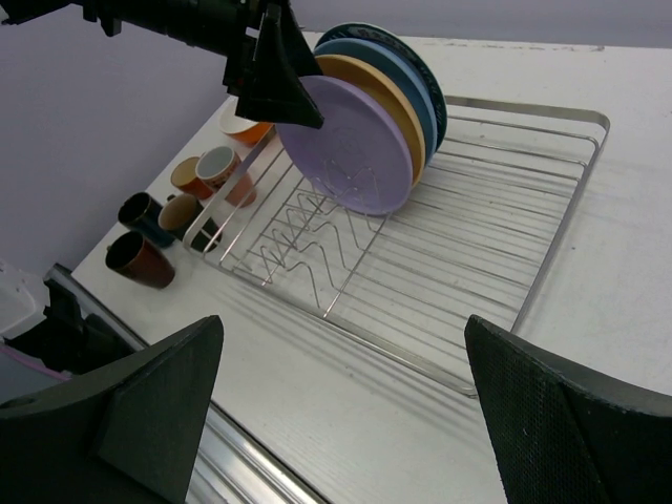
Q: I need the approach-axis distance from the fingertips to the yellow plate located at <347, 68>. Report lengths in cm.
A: 34.6cm
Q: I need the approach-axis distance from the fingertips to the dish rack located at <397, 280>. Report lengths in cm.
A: 22.1cm
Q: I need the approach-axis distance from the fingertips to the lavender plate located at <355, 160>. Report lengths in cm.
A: 33.6cm
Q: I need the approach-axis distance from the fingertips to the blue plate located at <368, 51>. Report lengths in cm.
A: 36.5cm
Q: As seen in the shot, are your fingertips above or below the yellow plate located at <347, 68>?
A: below
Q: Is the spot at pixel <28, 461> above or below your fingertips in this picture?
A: below
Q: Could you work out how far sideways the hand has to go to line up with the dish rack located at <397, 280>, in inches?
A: 2.6in right
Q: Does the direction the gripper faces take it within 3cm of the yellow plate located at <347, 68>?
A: no
